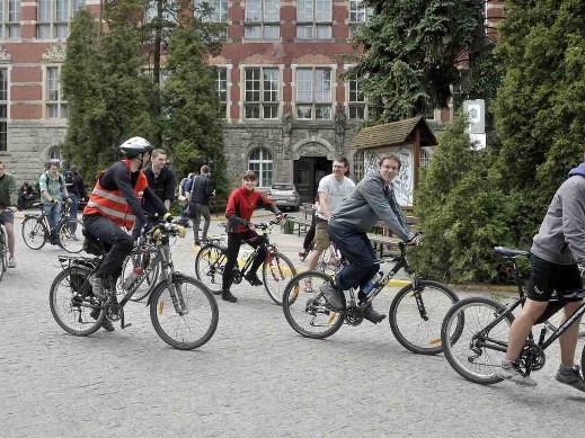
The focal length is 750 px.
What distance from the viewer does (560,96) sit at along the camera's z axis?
11.1 meters

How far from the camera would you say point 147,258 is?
720cm

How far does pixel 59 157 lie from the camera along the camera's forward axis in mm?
41345

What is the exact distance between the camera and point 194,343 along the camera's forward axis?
6818 mm

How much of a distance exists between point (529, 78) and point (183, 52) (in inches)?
905

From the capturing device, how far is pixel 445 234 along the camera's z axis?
35.6 ft

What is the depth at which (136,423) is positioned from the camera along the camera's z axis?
4.80 m

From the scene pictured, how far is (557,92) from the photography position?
37.0 ft

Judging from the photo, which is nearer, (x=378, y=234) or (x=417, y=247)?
(x=417, y=247)

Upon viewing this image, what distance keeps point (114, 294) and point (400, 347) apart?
2798 millimetres

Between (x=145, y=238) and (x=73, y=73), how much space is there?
26.8 metres

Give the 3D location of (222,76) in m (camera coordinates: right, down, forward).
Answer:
(-3.75, -7.70, 40.24)

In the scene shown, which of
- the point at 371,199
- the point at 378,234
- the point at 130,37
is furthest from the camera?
the point at 130,37

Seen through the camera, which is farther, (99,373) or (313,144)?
(313,144)

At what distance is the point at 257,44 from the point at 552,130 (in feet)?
99.3

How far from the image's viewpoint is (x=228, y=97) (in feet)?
132

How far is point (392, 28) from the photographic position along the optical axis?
19.4m

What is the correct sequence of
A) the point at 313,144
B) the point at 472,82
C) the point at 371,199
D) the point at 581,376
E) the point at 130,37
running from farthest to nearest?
the point at 313,144
the point at 130,37
the point at 472,82
the point at 371,199
the point at 581,376

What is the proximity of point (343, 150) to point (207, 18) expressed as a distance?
9574 mm

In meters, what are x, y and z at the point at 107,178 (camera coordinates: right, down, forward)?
(-1.75, -0.39, 7.14)

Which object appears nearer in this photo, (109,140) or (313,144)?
(109,140)

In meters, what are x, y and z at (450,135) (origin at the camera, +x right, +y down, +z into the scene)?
(2.37, -1.25, 11.12)

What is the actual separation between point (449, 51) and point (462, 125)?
9246 millimetres
